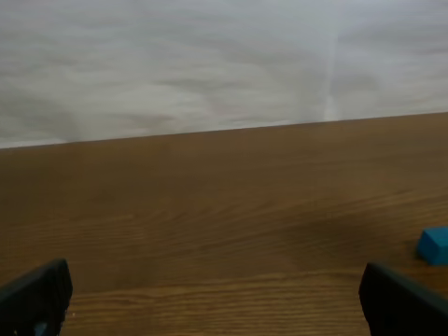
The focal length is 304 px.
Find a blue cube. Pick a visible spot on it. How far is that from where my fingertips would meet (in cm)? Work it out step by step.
Where the fingertips would meet: pixel (212, 281), depth: about 9.6 cm
Blue cube: pixel (440, 246), depth: about 29.4 cm
Ahead = object depth - fingertip depth = 29.4 - 9.6 = 19.8 cm
Right of the fingertips: about 22.4 cm
Down from the fingertips: about 4.0 cm
Total distance = sqrt(ahead^2 + right^2 + down^2) = sqrt(19.8^2 + 22.4^2 + 4.0^2) = 30.2 cm
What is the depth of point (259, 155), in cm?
53.6
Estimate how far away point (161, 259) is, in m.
0.332
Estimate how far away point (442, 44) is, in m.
0.578
